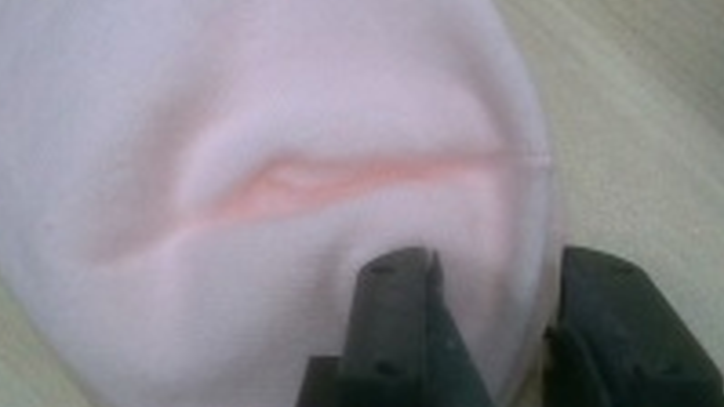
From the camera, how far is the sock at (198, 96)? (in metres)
About 0.111 metres
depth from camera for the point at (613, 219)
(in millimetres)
About 115 millimetres
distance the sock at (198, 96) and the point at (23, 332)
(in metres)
About 0.052 metres
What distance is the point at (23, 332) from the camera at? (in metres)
About 0.130 metres
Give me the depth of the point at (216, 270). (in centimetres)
About 10.3 centimetres
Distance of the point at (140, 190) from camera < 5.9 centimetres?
Nope
